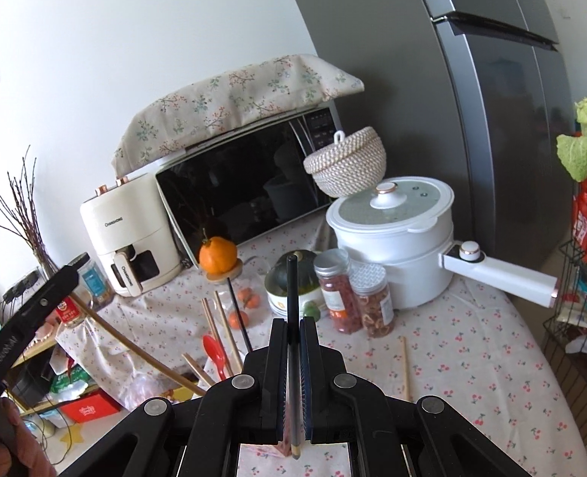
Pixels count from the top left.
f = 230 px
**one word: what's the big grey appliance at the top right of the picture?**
Fridge

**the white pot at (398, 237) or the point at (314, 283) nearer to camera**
white pot at (398, 237)

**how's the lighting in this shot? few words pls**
bright and fairly even

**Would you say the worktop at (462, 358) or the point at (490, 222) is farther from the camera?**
point at (490, 222)

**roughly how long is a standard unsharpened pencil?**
A standard unsharpened pencil is about 19 cm long.

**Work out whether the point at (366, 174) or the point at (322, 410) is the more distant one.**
point at (366, 174)

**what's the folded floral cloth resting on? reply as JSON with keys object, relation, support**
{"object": "floral cloth", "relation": "on", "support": "microwave"}

